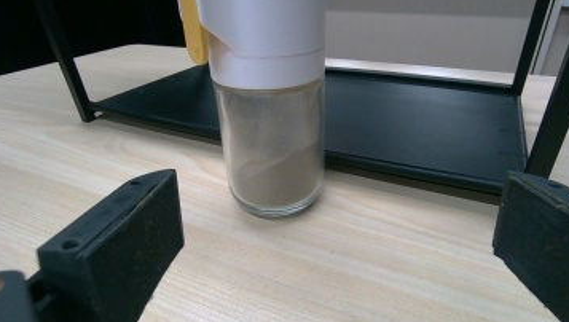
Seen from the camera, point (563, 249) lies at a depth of 2.7 inches.
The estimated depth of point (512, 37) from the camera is 46.8 inches.
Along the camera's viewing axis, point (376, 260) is 8.2 inches out.
